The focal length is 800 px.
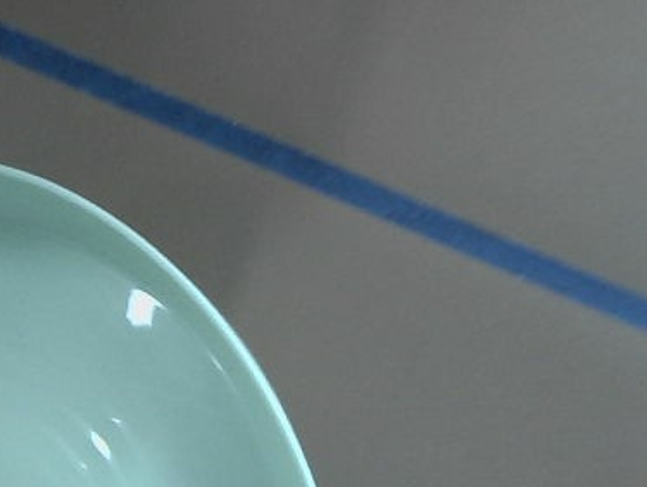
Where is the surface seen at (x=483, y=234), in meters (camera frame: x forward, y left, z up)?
(0.290, -0.057, 0.004)

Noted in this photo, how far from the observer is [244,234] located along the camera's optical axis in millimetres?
279

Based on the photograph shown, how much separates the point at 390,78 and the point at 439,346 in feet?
0.32

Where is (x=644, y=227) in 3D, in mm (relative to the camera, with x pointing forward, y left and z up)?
(297, -116, 6)

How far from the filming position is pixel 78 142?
272 millimetres

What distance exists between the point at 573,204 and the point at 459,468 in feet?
0.34

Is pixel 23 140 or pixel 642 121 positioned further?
pixel 642 121

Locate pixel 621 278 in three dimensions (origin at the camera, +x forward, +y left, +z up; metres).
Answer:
(0.296, -0.107, -0.012)

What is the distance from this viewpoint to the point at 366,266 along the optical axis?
285 millimetres

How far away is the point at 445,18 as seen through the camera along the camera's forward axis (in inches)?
11.36

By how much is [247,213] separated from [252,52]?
57 millimetres

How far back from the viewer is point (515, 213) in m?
0.29

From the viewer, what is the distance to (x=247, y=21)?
0.28 m

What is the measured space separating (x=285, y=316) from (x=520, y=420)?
0.09 meters

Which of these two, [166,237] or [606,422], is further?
[606,422]

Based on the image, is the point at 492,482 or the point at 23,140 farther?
the point at 492,482

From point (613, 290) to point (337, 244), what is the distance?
0.332ft

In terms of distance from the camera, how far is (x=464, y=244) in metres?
0.29

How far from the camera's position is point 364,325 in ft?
0.94

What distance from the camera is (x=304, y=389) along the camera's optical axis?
11.11 inches

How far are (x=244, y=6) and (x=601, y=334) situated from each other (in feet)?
0.57
